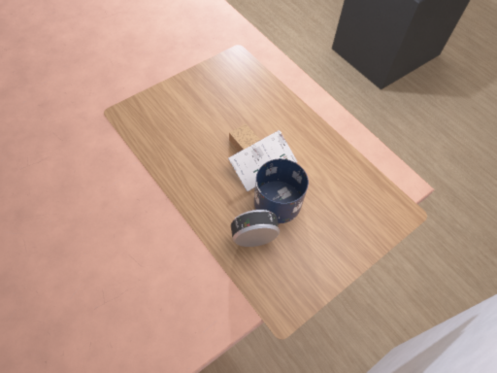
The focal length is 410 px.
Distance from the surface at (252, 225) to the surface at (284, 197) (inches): 5.7
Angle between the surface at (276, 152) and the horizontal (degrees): 28
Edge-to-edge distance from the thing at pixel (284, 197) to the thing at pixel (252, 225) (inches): 0.4
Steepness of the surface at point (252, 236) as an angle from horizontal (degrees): 90
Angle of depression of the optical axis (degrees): 59
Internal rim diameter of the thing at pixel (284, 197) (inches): 3.7
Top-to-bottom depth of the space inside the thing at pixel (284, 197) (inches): 3.0
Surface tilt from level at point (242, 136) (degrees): 1
